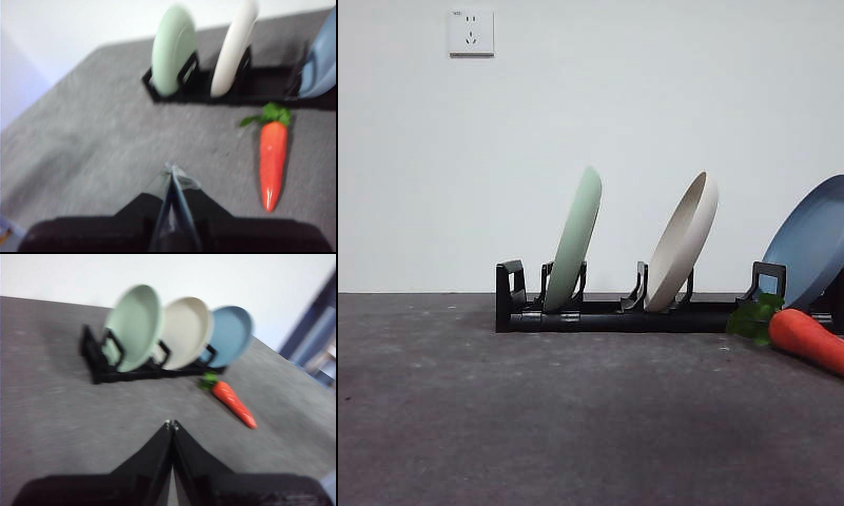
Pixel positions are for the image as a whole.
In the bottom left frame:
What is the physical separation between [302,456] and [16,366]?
0.629m

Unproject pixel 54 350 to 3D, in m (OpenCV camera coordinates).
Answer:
(-0.263, -0.067, 0.538)

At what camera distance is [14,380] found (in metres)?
0.432

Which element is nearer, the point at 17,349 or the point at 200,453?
the point at 200,453

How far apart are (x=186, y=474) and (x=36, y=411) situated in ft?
1.270

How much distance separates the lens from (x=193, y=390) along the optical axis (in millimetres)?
596

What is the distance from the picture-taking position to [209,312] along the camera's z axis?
0.559 m

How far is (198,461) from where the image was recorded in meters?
0.087

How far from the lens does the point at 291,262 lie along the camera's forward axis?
1.142 metres

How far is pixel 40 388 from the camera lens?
0.437m

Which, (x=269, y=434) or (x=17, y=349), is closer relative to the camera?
(x=17, y=349)

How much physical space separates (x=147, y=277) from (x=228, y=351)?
40.3 centimetres

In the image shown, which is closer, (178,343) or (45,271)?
(178,343)

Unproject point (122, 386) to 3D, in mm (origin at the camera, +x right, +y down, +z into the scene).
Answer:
(-108, 14, 517)

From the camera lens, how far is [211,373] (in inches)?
26.85

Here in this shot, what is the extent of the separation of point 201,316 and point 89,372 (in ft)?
0.959

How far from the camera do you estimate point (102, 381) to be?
0.499 metres
